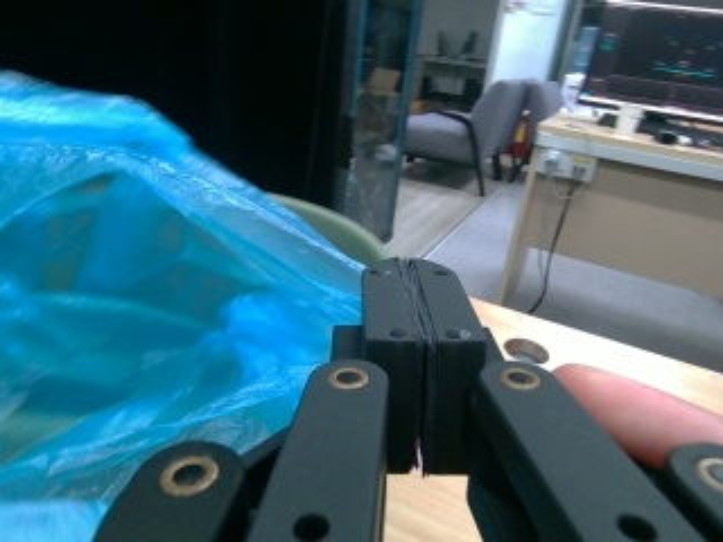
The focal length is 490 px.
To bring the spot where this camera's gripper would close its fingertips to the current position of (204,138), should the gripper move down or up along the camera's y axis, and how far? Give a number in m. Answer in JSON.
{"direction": "up", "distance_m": 0.446}

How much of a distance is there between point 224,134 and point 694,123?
5.583 ft

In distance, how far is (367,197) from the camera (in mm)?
2006

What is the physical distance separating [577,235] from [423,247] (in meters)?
0.950

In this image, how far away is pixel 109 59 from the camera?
128.7cm

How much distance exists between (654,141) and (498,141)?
222.9cm

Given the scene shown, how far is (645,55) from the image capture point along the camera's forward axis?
1.751 m

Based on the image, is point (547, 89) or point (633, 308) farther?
point (547, 89)

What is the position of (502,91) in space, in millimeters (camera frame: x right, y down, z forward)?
(962, -1223, 3324)

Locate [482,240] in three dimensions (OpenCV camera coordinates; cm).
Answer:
(66.8, -16.9, 270.6)

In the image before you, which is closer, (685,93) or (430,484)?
(430,484)

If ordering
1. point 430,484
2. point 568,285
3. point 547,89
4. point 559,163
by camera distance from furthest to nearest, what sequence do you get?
point 547,89 → point 568,285 → point 559,163 → point 430,484

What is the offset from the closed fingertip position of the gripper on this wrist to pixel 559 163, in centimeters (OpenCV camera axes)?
(63.6, -35.7, 148.2)

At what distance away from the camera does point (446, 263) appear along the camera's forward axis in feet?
7.799

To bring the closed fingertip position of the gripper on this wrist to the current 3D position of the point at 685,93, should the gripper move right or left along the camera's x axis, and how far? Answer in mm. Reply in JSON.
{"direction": "right", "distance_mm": 1166}

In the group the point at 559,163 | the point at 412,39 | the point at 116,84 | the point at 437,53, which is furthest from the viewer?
the point at 437,53

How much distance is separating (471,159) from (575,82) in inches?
73.91

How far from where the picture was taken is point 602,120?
1.776 metres

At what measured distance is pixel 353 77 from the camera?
1.600m

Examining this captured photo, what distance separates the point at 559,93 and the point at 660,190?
2.781 metres

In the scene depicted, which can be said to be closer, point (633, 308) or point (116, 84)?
point (116, 84)

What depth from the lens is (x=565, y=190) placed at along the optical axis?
1.616m

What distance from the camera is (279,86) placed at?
1507mm

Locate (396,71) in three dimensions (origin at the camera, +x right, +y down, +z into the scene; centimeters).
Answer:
(13.6, -77.4, 189.4)

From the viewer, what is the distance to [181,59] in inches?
58.25

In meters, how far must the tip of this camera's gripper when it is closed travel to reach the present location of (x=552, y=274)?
2.481

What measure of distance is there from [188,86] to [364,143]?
642mm
